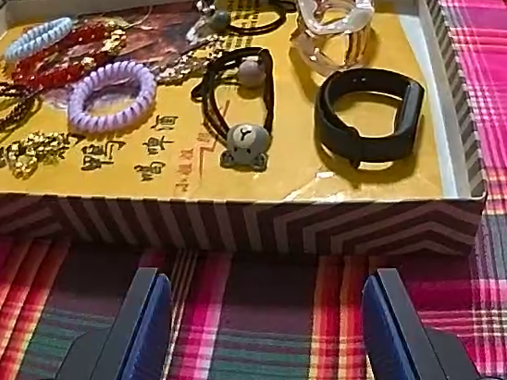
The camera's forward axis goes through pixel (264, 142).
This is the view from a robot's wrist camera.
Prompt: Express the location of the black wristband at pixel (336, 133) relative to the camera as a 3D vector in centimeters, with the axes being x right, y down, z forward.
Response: (3.4, -0.4, 26.4)

